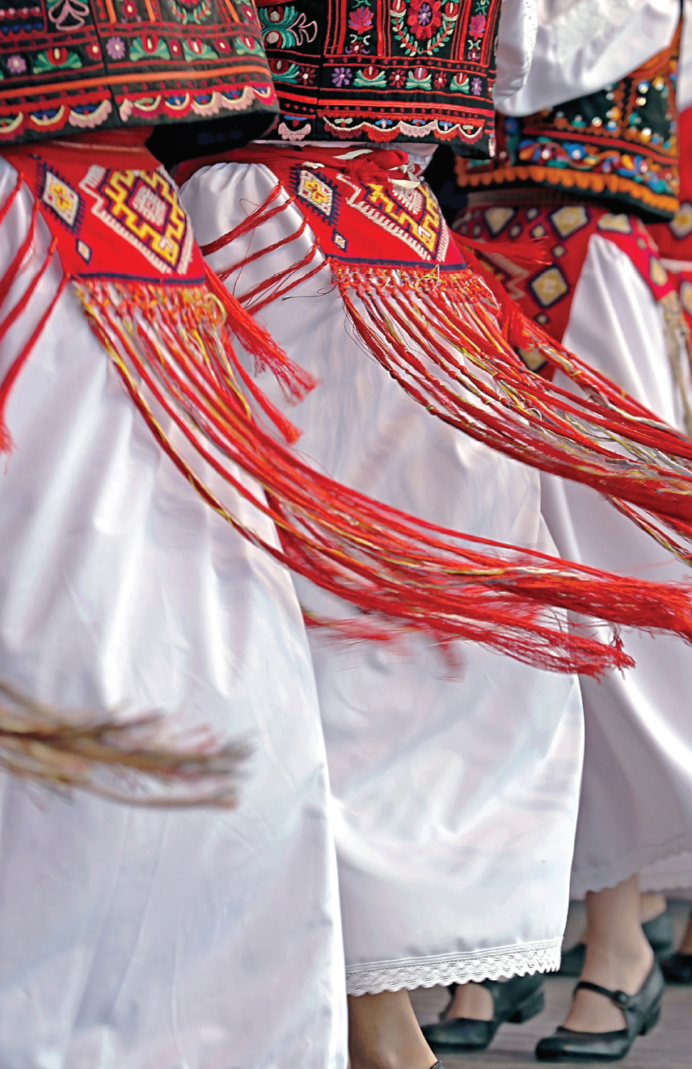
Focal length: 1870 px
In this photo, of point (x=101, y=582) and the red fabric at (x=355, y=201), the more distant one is the red fabric at (x=355, y=201).
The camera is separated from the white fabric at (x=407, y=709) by 2.0 m.
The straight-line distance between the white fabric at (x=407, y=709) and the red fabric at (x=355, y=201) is 0.6 m.
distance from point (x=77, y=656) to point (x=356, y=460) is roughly 0.5 m
